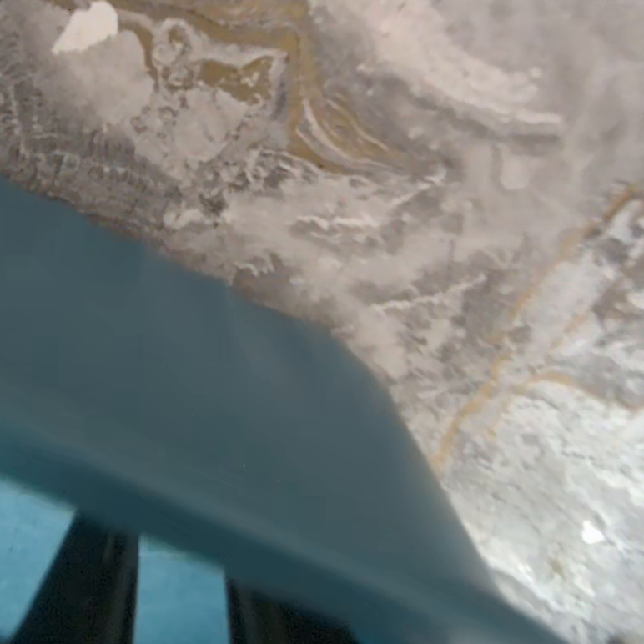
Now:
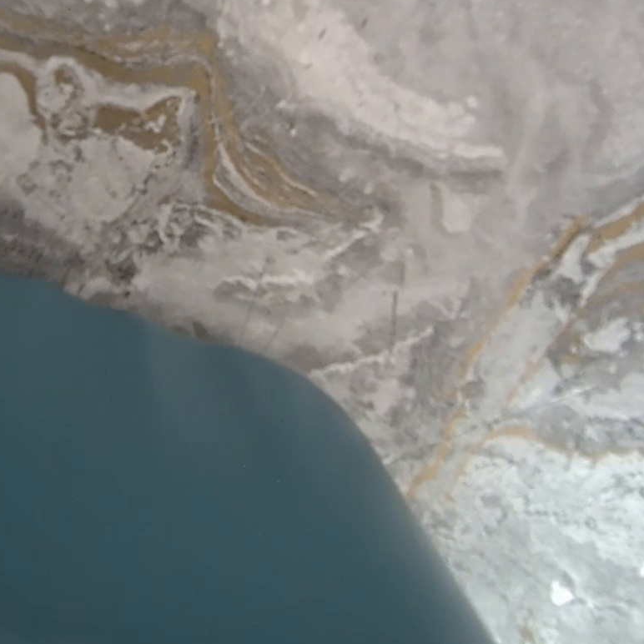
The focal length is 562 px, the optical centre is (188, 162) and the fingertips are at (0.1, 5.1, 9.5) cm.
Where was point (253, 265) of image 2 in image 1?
[326, 207]
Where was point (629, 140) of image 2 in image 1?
out of view
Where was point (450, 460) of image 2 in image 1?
[493, 398]
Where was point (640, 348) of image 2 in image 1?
out of view
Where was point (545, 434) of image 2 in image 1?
[586, 382]
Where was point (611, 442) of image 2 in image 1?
out of view
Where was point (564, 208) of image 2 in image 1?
[618, 174]
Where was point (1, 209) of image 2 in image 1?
[116, 145]
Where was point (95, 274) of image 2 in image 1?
[190, 205]
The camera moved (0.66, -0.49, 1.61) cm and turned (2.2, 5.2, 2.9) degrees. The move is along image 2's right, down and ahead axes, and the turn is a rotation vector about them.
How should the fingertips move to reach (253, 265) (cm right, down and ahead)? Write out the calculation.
Same point in image 1: (326, 207)
Lens distortion: small
Without the rotation = (326, 207) rotated by (-2.2, -5.2, -2.9) degrees = (276, 222)
Shift in y = 222 - 265 = -43 px
Pixels from centre = 222 - 162 = 60 px
Depth = (focal length * move down - pixels from centre * move ahead) / shift = (562 * (-0.49) - 60 * 1.61) / (-43) = (-275.38 - 96.6) / (-43) = -371.98 / (-43) = 8.7 cm
Right of the camera = (x - centre x) * depth / focal length = (253 - 188) * 8.7 / 562 = 1.0 cm
Down from the camera = (y - centre y) * depth / focal length = (265 - 162) * 8.7 / 562 = 1.6 cm
From the fingertips = (right, down, depth) - fingertips = (1.0, 1.6, 8.7) - (0.1, 5.1, 9.5) = (0.9, -3.5, -0.8) cm
Between the fingers? no
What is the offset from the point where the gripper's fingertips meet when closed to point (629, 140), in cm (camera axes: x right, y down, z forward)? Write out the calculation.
Same point in image 1: out of view, so can't triangulate
Depth by eye ≈ 9.5 cm
Right of the camera = (x - centre x) * depth / focal length = (629 - 188) * 9.5 / 562 = 7.5 cm
Down from the camera = (y - centre y) * depth / focal length = (140 - 162) * 9.5 / 562 = -0.4 cm
From the fingertips = (right, down, depth) - fingertips = (7.5, -0.4, 9.5) - (0.1, 5.1, 9.5) = (7.4, -5.5, 0.0) cm
Between the fingers? no
